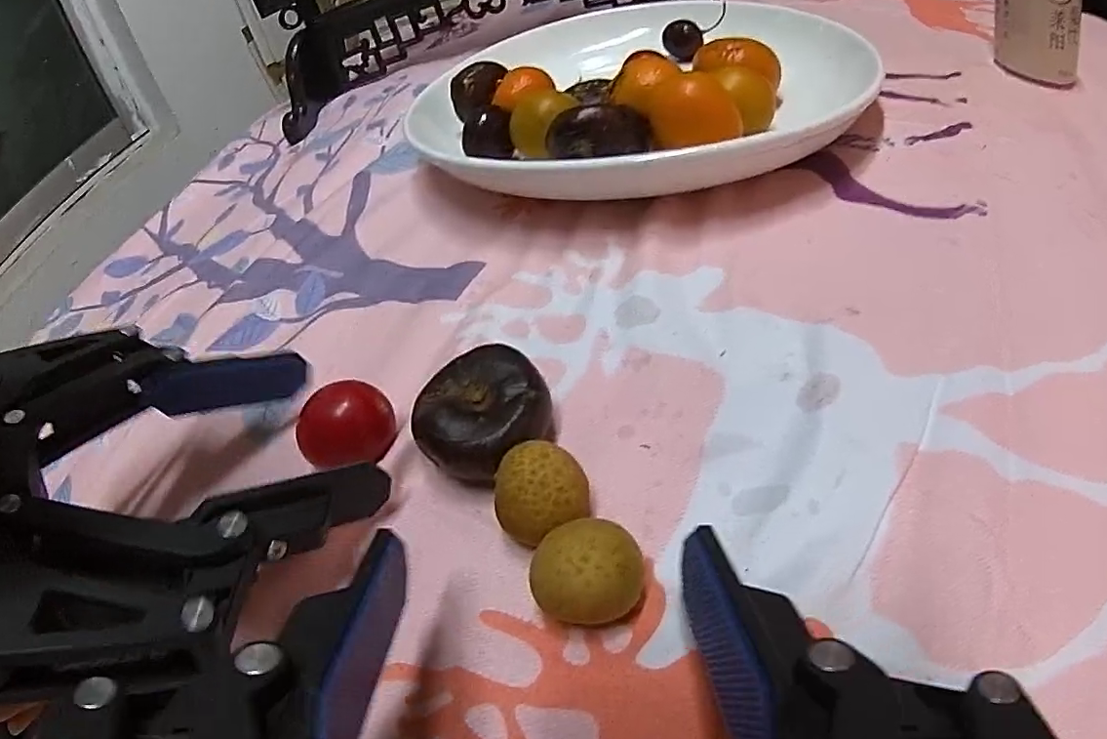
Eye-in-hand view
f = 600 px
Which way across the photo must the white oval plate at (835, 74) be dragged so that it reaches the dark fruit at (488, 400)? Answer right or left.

left

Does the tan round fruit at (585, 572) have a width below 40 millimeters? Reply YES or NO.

YES

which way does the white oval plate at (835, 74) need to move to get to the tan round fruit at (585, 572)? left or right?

left

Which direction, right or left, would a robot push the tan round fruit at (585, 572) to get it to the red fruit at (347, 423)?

left

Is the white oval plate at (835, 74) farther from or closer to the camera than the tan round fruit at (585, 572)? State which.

farther

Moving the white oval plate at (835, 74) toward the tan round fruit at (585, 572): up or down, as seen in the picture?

down

